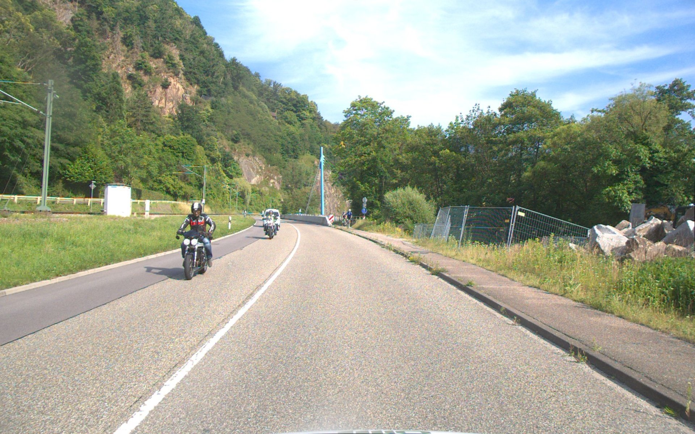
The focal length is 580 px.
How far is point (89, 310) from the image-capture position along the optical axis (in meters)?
9.16

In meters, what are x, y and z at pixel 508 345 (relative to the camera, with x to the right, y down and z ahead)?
(1.83, 1.49, 6.88)

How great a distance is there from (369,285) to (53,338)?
6868 mm

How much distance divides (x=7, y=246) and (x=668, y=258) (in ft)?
51.8

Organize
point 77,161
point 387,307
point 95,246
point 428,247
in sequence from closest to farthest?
point 387,307 < point 95,246 < point 428,247 < point 77,161

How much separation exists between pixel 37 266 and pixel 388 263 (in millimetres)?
10002

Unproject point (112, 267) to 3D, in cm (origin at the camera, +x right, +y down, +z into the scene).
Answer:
(-631, 133, 1530)

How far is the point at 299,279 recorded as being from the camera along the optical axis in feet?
44.9

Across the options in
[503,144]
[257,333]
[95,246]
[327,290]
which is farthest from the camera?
[503,144]

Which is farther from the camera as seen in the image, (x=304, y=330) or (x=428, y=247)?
(x=428, y=247)

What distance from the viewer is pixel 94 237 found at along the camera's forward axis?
20200 millimetres

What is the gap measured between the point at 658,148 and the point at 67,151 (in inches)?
2234

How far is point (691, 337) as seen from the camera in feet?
23.0

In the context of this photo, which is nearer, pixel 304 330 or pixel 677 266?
pixel 304 330

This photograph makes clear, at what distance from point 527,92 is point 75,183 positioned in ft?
165

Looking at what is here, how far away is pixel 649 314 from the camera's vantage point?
8.23 meters

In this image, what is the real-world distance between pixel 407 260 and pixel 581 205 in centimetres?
3103

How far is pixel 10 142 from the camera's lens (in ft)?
154

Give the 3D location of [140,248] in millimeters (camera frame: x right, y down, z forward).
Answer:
(-6861, 1076, 18852)

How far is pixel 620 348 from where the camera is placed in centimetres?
639

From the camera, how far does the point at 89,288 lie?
11.6 m

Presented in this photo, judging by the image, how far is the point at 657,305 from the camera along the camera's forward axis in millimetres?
8929
